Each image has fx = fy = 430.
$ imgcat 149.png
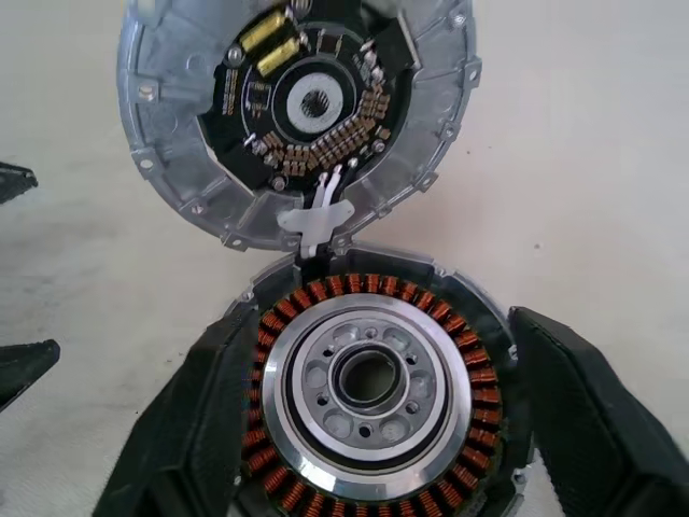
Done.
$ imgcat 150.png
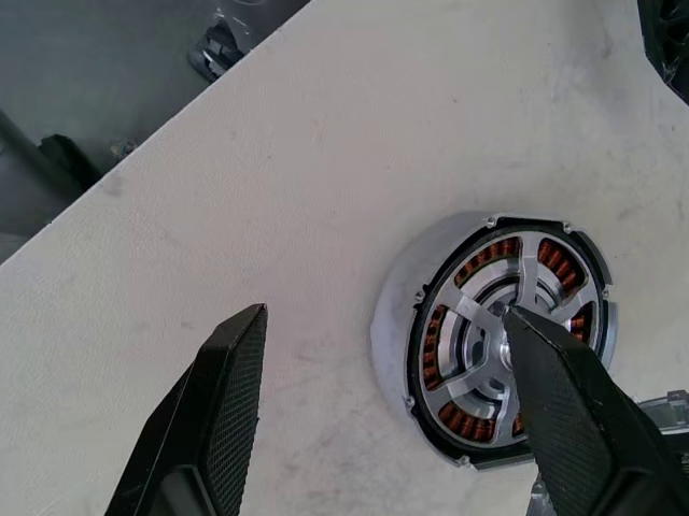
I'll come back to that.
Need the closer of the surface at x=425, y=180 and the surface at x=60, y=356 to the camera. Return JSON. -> {"estimate": "surface at x=60, y=356"}
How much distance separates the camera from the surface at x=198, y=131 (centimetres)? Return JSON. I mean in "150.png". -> {"estimate_cm": 13.8}
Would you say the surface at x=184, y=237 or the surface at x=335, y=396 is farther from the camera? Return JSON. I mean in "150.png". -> {"estimate": "surface at x=335, y=396"}
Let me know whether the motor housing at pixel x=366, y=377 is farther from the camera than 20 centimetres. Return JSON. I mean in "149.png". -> {"estimate": false}
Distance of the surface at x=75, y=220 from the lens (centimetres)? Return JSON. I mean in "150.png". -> {"estimate_cm": 12.8}
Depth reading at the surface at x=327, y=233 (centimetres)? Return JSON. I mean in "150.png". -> {"estimate_cm": 15.7}
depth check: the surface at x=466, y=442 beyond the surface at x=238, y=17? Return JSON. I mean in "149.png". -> {"estimate": true}
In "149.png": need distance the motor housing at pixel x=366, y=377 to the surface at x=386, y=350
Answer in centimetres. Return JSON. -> {"estimate_cm": 0.9}
